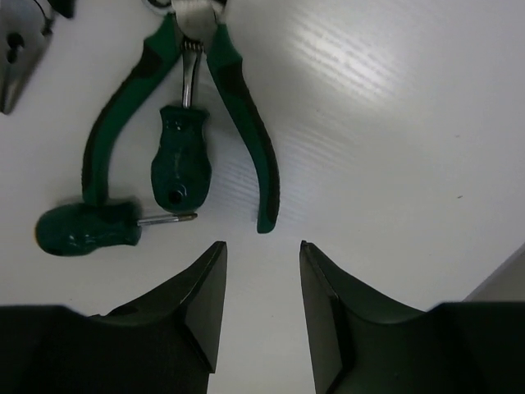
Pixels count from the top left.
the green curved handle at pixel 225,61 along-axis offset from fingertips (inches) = 2.8
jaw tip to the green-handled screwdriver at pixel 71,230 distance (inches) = 4.8
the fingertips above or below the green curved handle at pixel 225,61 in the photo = below
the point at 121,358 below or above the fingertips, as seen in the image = below
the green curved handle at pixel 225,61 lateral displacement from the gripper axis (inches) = 0.7 left
